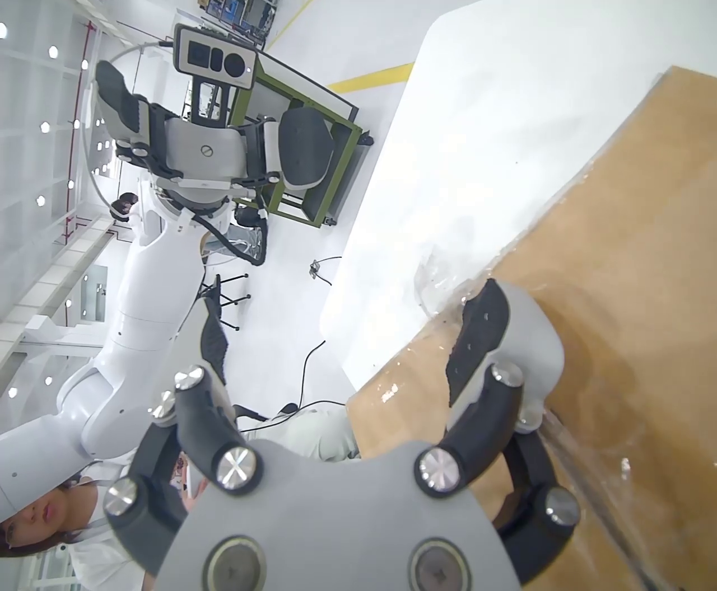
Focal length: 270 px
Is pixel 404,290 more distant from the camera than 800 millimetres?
No.
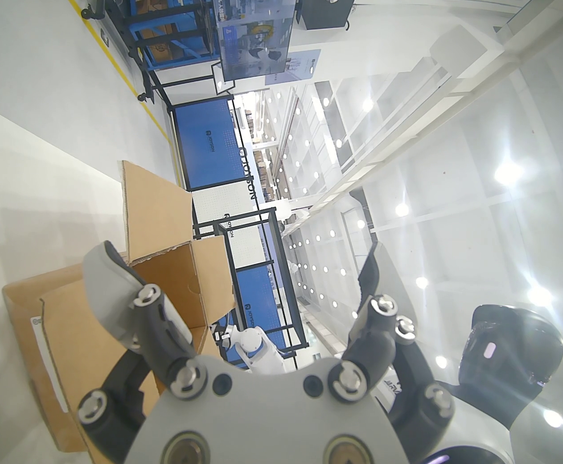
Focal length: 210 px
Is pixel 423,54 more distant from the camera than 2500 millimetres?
Yes.
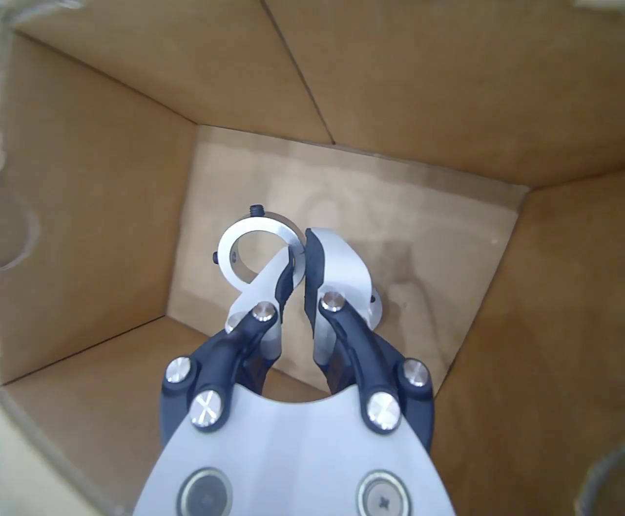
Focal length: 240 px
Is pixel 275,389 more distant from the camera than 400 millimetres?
No.
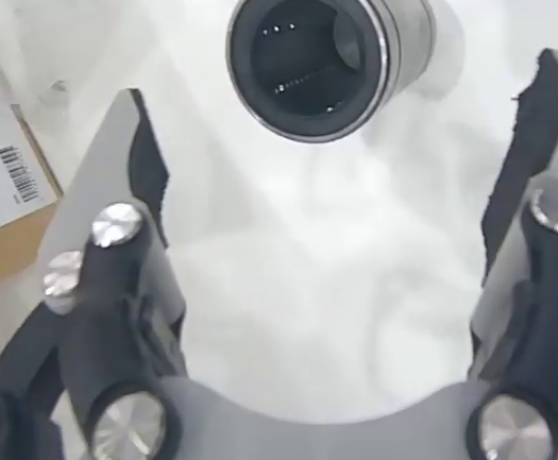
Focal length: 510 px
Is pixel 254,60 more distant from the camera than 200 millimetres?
No.
